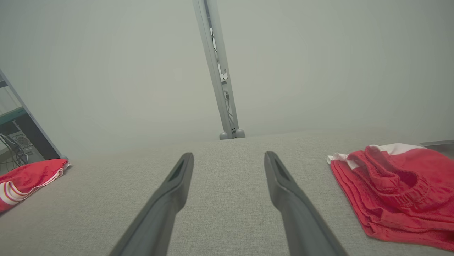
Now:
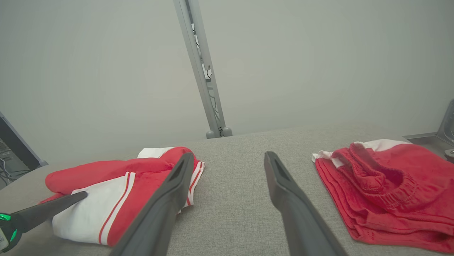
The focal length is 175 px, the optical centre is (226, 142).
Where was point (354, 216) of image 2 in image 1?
[369, 214]
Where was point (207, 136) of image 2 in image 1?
[220, 137]
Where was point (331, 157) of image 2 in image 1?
[346, 159]
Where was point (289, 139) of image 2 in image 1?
[304, 141]
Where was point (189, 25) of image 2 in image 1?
[208, 29]
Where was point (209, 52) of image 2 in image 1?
[226, 56]
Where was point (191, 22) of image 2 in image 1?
[210, 27]
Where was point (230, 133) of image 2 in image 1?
[243, 135]
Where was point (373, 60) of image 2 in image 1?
[389, 66]
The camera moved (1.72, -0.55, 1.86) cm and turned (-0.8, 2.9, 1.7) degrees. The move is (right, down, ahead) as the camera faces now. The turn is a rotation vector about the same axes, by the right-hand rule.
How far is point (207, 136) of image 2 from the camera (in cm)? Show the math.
Same point in image 1: (220, 137)
Lens distortion: small
With the camera's turn undone = (220, 137) rotated by (0.8, -2.9, -1.7) degrees = (211, 135)
Disparity in x = 211 − 207 = 4 px, too small to triangulate
Depth ≈ 80.8 cm
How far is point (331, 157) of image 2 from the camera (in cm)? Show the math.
Same point in image 1: (346, 159)
Lens distortion: small
With the camera's turn undone = (346, 159) rotated by (0.8, -2.9, -1.7) degrees = (334, 153)
Disparity in y = 153 − 157 = -4 px, too small to triangulate
Depth ≈ 27.2 cm
